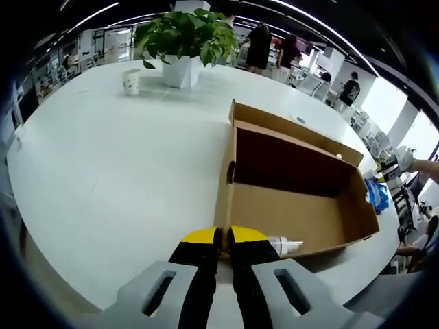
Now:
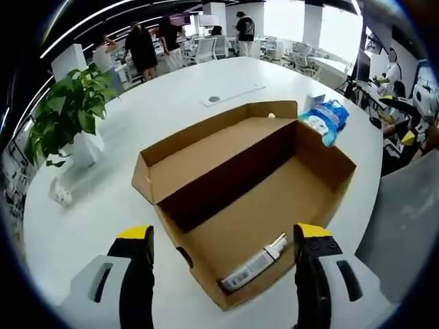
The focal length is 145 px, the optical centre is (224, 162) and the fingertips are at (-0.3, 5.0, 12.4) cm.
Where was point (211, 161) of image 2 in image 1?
[287, 140]
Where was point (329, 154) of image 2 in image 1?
[364, 209]
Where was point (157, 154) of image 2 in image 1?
[246, 115]
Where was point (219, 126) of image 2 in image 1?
[299, 136]
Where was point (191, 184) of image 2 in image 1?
[267, 137]
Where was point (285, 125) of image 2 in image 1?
[347, 163]
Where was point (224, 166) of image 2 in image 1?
[294, 148]
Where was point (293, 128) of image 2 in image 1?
[351, 173]
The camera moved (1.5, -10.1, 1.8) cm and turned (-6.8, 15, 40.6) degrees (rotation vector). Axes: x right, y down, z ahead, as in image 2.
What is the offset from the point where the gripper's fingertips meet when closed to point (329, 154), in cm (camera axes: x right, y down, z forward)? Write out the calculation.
In image 1: (364, 209)
Lens distortion: too large to triangulate
Estimated depth: about 22.2 cm
Right of the camera: about 19.8 cm
Down from the camera: about -1.6 cm
From the fingertips = (right, down, depth) - fingertips = (19.8, -1.6, 22.2) - (-0.3, 5.0, 12.4) = (20.1, -6.6, 9.8) cm
Between the fingers? no
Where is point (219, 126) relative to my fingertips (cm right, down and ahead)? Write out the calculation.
In image 1: (299, 136)
Lens distortion: too large to triangulate
Estimated depth: about 34.7 cm
Right of the camera: about -1.4 cm
Down from the camera: about -8.9 cm
From the fingertips = (right, down, depth) - fingertips = (-1.4, -8.9, 34.7) - (-0.3, 5.0, 12.4) = (-1.1, -13.9, 22.3) cm
Between the fingers? no
